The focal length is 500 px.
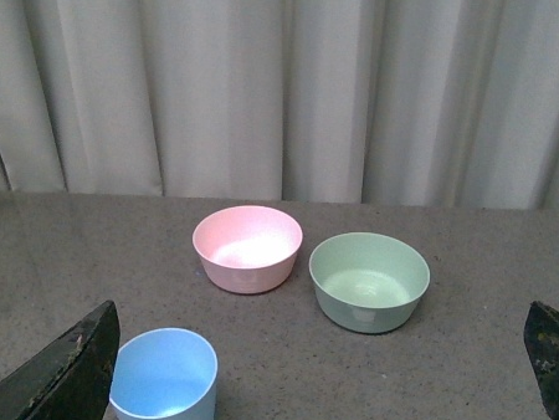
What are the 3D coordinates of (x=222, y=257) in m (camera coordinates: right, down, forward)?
(-0.066, 0.056, 0.579)

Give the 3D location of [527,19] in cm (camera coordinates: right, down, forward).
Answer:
(29.7, -22.9, 59.0)

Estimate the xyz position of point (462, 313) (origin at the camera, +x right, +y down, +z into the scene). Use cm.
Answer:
(18.5, 10.5, 50.4)

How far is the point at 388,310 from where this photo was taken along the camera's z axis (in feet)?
1.485

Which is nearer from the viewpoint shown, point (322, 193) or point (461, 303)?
point (461, 303)

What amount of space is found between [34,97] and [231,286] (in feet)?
1.231

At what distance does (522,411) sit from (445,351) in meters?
0.079

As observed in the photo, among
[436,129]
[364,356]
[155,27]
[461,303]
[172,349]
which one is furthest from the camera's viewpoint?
[436,129]

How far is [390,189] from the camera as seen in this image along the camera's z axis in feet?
2.353

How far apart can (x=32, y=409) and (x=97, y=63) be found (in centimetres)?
60.3

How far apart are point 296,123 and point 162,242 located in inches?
9.24

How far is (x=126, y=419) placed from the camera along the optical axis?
0.321 metres

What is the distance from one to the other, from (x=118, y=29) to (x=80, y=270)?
288 millimetres

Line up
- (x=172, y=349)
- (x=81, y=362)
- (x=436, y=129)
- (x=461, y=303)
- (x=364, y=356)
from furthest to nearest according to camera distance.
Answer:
(x=436, y=129)
(x=461, y=303)
(x=364, y=356)
(x=172, y=349)
(x=81, y=362)

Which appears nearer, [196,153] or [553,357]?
[553,357]

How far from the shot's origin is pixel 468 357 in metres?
0.456

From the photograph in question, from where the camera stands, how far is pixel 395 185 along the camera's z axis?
0.713m

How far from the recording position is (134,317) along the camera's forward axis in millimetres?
498

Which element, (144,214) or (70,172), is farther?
(70,172)

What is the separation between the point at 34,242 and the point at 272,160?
0.322 m

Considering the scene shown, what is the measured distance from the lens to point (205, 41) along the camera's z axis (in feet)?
1.928

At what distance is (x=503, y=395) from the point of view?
0.419 metres

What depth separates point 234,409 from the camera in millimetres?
406
